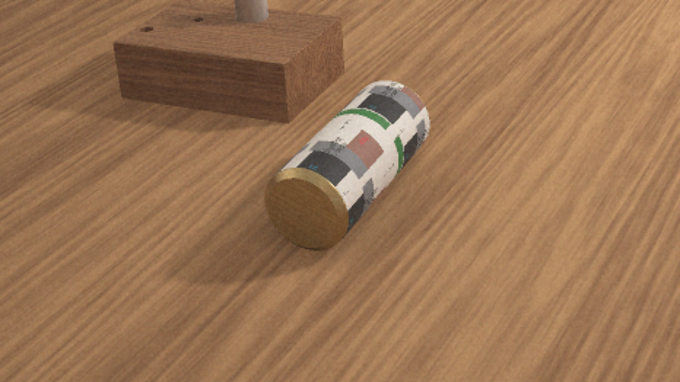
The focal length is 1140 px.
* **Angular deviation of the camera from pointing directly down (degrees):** 60
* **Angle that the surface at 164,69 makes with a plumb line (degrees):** 0
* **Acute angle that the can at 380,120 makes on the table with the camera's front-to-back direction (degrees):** 27
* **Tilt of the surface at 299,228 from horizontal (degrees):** 90
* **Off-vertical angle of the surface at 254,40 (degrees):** 90
